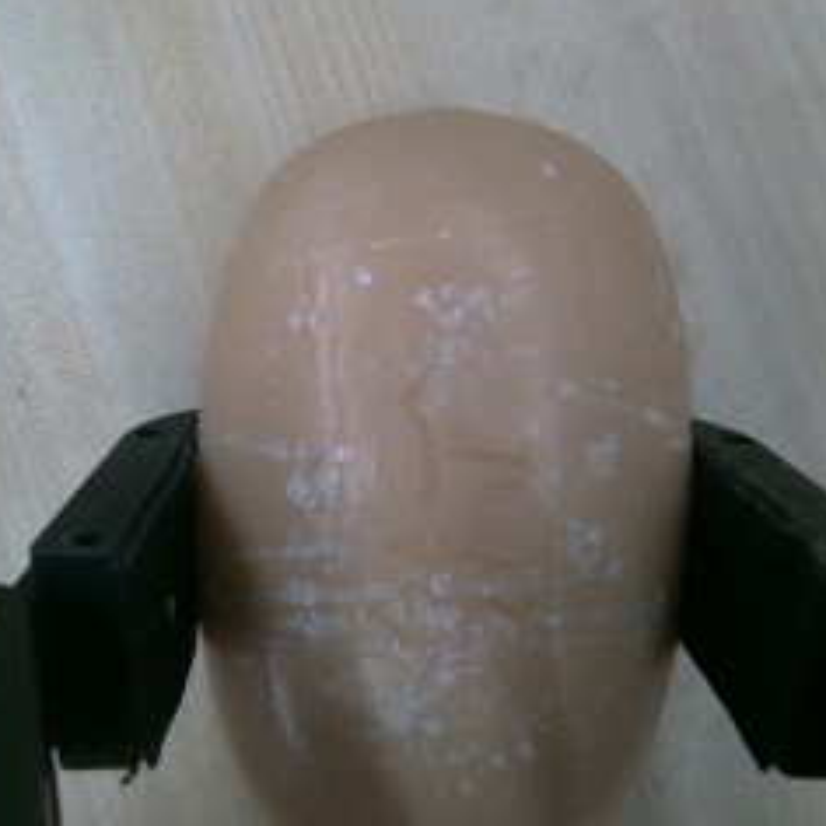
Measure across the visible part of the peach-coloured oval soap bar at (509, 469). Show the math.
Actual span: about 5.0 cm
Opposite edges: (201, 469), (687, 469)
Span in the image = 687 - 201 = 486 px
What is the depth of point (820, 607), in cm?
6.4
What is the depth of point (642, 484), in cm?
7.4
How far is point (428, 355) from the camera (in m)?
0.07
